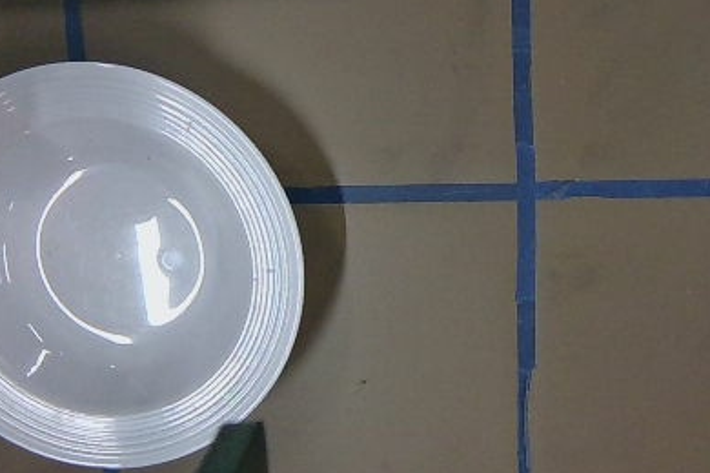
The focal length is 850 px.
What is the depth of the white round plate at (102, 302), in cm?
47.7
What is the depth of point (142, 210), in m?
0.467
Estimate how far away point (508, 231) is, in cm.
46.7
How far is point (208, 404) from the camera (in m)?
0.468
